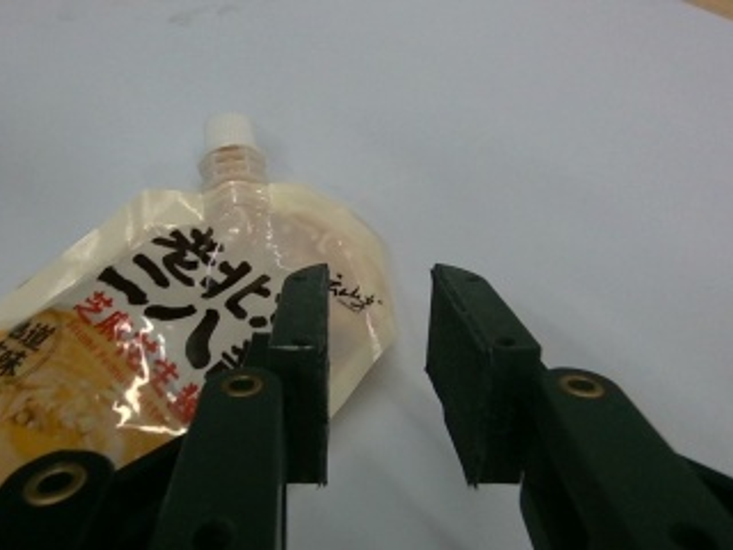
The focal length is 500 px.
Prompt: Is the pouch seen at (x=85, y=370) further back in the scene than point (x=715, y=299)? (Y/N)
Response: N

Prompt: What is the depth value of point (x=310, y=310)?
Response: 80 mm

Prompt: Who's closer to the camera, point (x=587, y=388) or point (x=90, y=56)?
Response: point (x=587, y=388)

Prompt: Distance of point (x=42, y=118) from camera < 300 mm? (Y/N)
Response: Y

Prompt: From where this photo was taken, how far away is point (x=447, y=166)?
Response: 182 mm

Prompt: Taking 280 mm as the threshold, is point (x=399, y=482) beyond it from the camera? (Y/N)
Response: N

Prompt: In the actual world, point (x=399, y=482) is how far from the pouch seen at (x=85, y=370)?
Response: 80 mm

